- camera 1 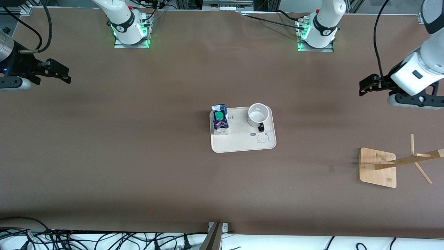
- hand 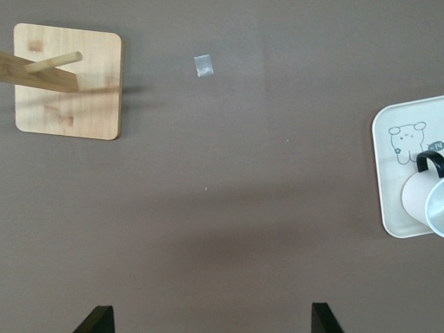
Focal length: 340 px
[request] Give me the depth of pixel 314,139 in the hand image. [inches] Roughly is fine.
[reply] 21 inches.
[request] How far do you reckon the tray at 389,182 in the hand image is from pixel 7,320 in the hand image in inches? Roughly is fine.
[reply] 28 inches.
